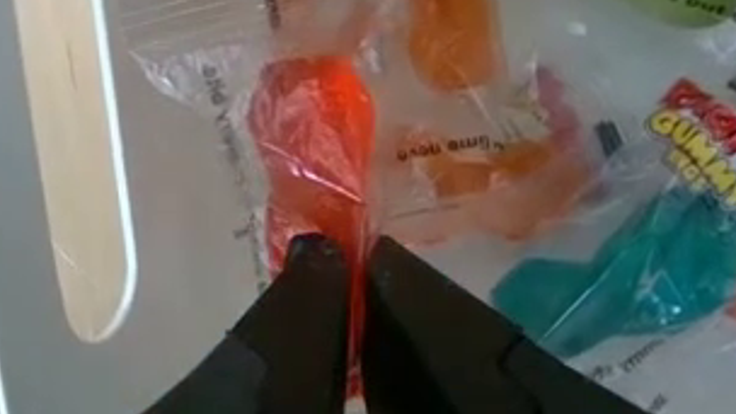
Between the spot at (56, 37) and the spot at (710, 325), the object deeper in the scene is the spot at (56, 37).
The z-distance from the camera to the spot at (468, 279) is fifteen centimetres.
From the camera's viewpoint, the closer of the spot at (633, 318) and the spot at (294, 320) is the spot at (294, 320).
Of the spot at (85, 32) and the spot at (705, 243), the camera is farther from the spot at (85, 32).
